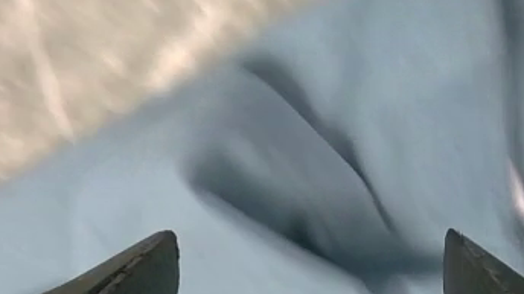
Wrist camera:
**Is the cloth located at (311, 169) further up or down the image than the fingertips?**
up

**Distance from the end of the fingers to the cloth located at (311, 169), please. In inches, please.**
5.2 inches

